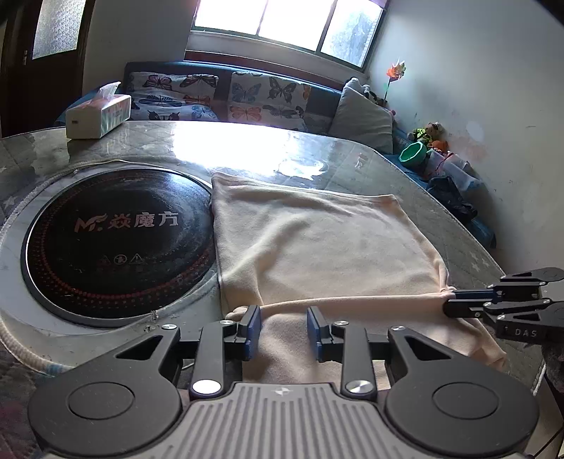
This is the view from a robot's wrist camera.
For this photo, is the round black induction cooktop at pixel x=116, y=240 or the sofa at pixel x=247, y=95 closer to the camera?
the round black induction cooktop
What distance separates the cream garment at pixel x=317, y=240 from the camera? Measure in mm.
270 millimetres
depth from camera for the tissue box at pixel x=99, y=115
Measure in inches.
11.9 inches
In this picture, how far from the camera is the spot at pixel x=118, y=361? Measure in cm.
6.5 centimetres
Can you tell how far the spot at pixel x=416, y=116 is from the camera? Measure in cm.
206.3 centimetres
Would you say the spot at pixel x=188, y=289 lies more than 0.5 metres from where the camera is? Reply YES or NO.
NO
